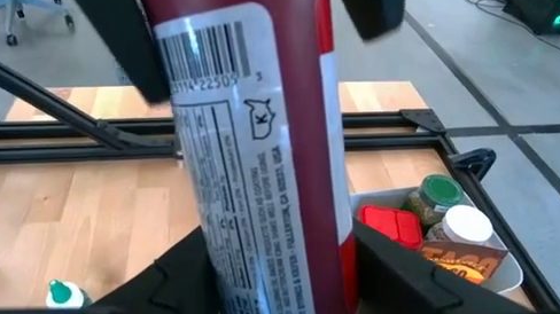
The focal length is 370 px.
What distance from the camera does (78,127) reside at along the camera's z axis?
0.49 metres

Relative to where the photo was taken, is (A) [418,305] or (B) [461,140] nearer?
(A) [418,305]

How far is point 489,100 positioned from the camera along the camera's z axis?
231.9cm

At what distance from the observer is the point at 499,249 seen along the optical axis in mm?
354

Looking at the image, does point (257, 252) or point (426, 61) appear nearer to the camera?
point (257, 252)

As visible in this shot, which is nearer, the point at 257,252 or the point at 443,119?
the point at 257,252

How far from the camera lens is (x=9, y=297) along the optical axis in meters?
0.39

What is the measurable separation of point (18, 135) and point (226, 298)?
613 millimetres

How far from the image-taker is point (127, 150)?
1.770 feet

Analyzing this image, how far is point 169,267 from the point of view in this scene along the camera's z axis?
71 millimetres

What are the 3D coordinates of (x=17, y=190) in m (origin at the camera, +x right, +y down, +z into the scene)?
(-0.365, 0.047, 0.487)

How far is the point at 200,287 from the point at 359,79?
2366 millimetres

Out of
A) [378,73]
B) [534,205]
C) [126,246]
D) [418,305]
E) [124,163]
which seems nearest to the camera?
[418,305]

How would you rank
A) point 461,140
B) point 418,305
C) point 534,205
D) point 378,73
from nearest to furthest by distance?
point 418,305 < point 534,205 < point 461,140 < point 378,73

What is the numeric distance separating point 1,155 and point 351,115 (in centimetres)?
55.0

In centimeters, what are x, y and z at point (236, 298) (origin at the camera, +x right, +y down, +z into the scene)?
(-0.9, 3.0, 7.7)

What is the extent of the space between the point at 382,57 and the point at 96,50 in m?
1.83

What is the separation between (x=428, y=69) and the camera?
8.196 feet

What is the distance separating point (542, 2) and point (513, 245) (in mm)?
3266

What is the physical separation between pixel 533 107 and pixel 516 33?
3.297 feet

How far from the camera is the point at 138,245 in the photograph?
45.0 cm

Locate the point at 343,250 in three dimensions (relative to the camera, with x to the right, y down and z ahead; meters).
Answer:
(0.013, 0.020, 0.079)

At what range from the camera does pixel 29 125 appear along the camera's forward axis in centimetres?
55.3
